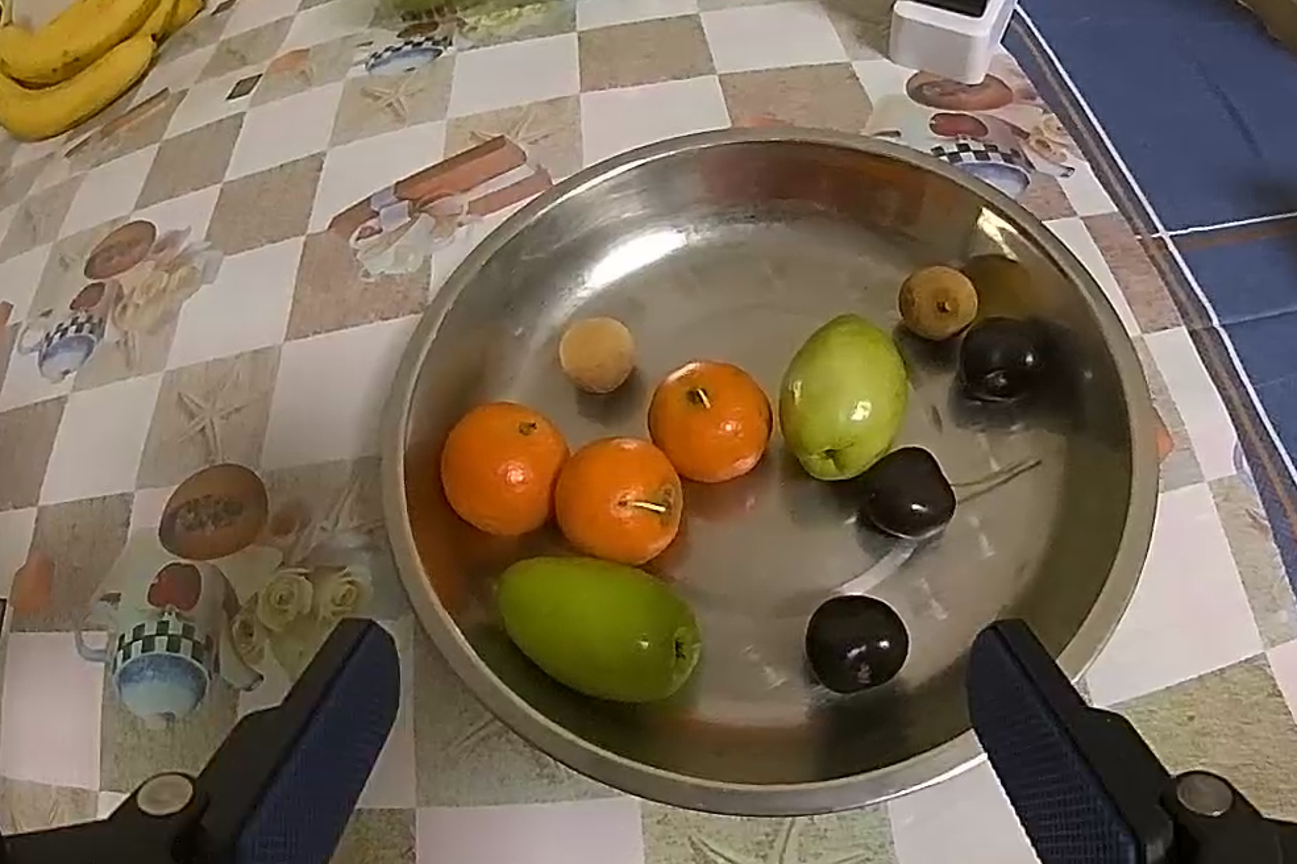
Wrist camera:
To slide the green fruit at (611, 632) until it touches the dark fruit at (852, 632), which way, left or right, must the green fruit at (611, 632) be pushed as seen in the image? Right.
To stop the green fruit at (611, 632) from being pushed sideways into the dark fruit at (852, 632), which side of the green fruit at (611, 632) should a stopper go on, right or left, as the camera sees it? Right.
